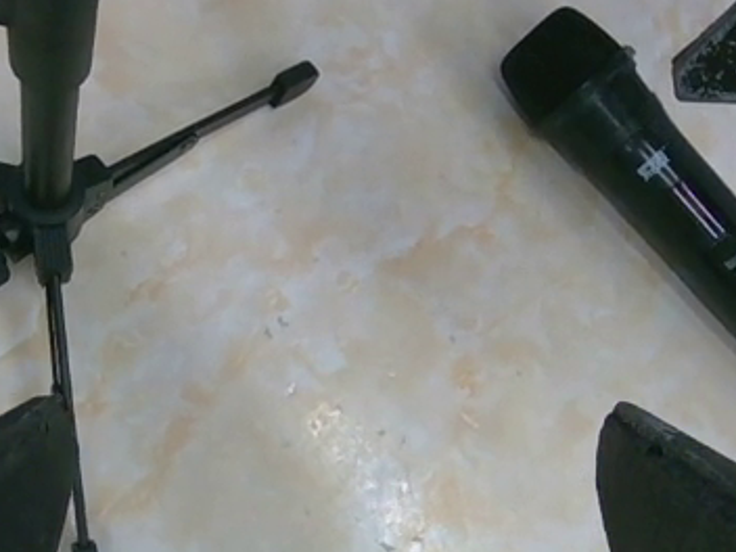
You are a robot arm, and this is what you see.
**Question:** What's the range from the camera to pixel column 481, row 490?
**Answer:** about 0.333 meters

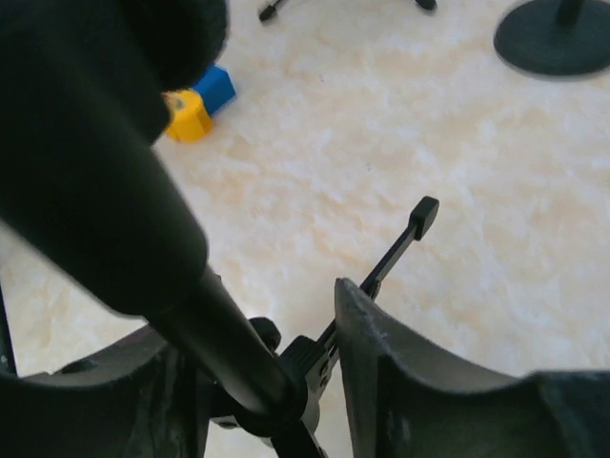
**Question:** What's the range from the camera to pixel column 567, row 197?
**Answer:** about 0.303 meters

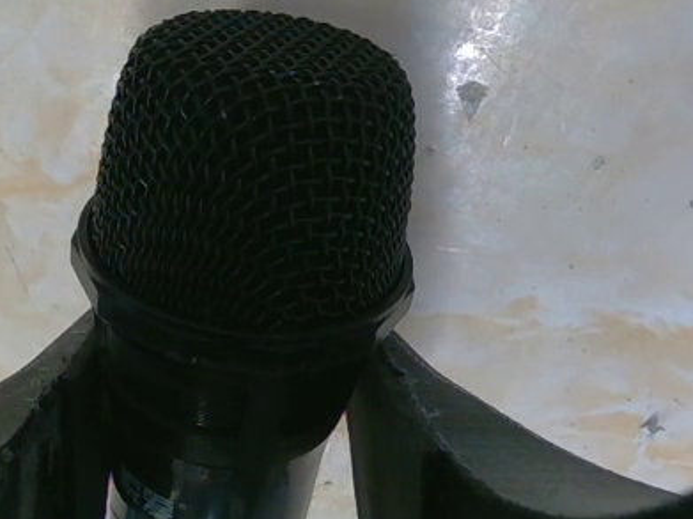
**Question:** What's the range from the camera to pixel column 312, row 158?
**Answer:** about 0.093 meters

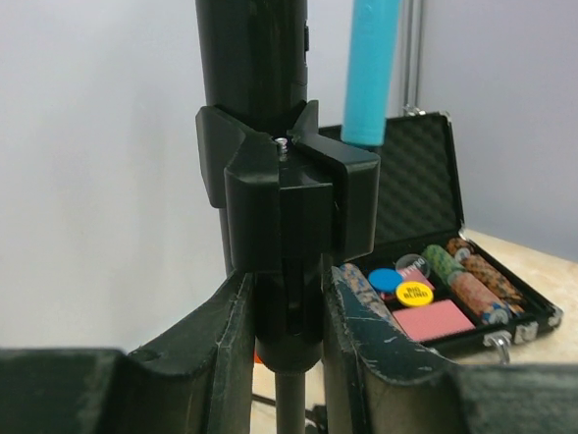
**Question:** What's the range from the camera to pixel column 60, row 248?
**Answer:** about 0.482 meters

